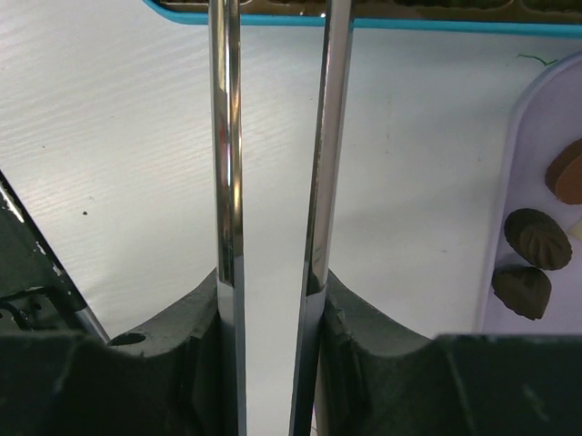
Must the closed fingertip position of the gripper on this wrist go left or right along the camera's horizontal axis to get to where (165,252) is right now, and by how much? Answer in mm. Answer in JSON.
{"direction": "left", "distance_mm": 76}

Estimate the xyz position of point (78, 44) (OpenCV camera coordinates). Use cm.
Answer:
(-11.3, -9.2, 20.3)

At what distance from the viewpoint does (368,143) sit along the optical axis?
0.207 metres

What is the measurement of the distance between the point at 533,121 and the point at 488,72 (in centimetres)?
3.2

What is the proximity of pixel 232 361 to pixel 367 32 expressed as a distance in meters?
0.160

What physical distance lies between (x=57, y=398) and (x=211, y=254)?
226mm

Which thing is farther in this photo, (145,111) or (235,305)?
(145,111)

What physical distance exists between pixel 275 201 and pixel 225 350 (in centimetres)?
14.5

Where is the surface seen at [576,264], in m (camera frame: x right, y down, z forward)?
(0.157, 0.026, 0.220)

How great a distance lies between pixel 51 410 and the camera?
3.0cm

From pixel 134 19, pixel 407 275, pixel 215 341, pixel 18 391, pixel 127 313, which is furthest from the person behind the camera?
pixel 127 313

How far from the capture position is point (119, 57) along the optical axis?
0.667ft

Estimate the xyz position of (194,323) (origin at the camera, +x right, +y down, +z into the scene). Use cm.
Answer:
(-2.0, 2.2, 8.2)

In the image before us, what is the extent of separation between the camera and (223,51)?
0.247 feet

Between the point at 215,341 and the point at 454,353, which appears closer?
the point at 454,353

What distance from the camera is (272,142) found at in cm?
21.4

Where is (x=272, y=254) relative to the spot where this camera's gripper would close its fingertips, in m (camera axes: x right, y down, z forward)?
(-0.004, 0.006, 0.097)

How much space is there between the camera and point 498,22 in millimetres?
131

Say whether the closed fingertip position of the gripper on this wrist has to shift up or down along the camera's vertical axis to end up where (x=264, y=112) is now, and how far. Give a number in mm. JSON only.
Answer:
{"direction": "up", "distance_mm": 73}

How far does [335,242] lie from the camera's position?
23.6cm

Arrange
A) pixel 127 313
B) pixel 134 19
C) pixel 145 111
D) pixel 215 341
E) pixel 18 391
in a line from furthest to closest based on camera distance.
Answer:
pixel 127 313 > pixel 145 111 > pixel 134 19 > pixel 215 341 > pixel 18 391

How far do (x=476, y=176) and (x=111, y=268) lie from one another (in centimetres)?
23.7

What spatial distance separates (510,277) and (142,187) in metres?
0.214

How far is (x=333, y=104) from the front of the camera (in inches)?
3.13

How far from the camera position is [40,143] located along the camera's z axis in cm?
23.2

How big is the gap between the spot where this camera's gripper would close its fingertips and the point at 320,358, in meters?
0.063

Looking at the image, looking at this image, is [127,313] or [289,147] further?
[127,313]
